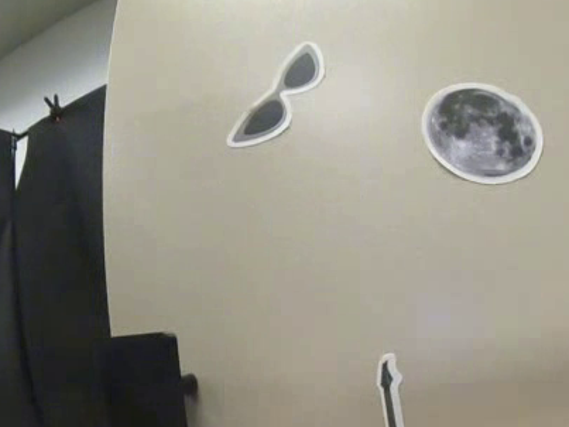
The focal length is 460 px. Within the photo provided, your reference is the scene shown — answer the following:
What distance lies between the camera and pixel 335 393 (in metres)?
0.14

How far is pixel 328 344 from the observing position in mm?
143

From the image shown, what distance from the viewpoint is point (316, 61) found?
0.18m

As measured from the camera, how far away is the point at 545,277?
12.5 cm

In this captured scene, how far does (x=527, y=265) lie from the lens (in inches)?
5.05
